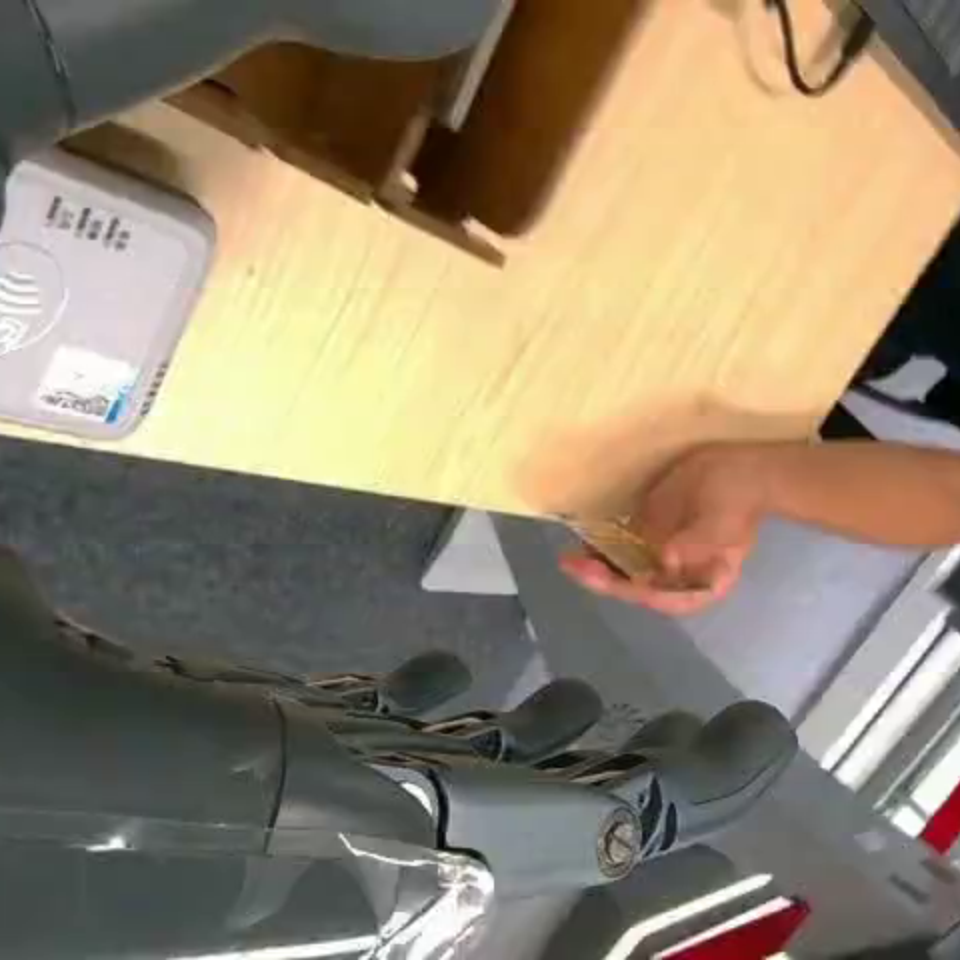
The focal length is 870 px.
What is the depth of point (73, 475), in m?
1.107
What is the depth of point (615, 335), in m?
0.441
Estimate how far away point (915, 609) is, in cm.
315.9
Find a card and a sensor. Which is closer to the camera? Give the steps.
Card: pixel (621, 547), depth ≈ 54.1 cm
Sensor: pixel (85, 301), depth ≈ 25.9 cm
Depths: 25.9 < 54.1
Closer: sensor
